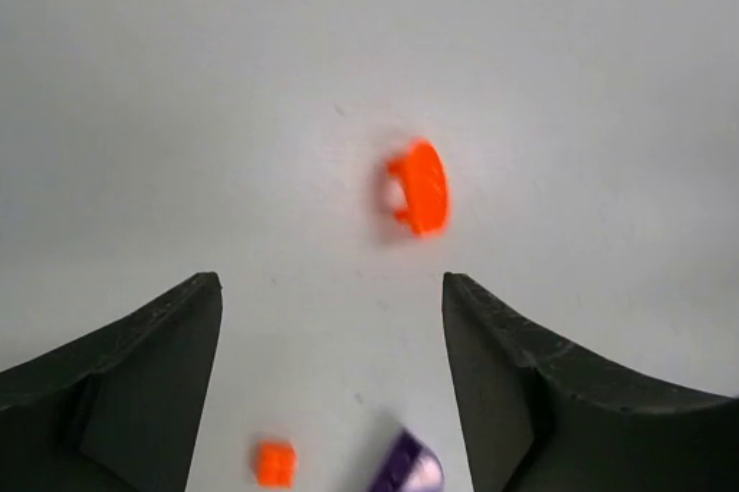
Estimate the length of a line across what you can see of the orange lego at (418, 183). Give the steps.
True size ≈ 4.5 cm
Edge pixels: (413, 143), (425, 234)
Size in the image = sqrt((425 - 413)^2 + (234 - 143)^2) = 92 px
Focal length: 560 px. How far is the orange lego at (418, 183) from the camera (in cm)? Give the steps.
Depth = focal length * true size / size in the image = 560 * 4.5 / 92 = 27.4 cm
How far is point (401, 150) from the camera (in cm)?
29.9
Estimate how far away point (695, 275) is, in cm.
33.9
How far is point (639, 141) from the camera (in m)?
0.336
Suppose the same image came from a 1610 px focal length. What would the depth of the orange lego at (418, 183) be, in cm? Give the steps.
Depth = focal length * true size / size in the image = 1610 * 4.5 / 92 = 78.8 cm
